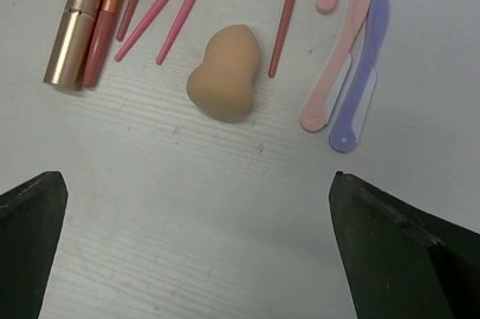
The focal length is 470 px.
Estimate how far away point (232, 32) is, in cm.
26.9
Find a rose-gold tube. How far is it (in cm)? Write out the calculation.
Location: (76, 27)
Edge pixels: (61, 23), (92, 30)
Size in the image = √((92 − 61)² + (30 − 23)²) = 32 px
Real size ≈ 1.9 cm
Depth = focal length × real size / size in the image = 470 × 1.9 / 32 = 27.9 cm
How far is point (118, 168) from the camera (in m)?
0.290
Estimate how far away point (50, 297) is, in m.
0.285
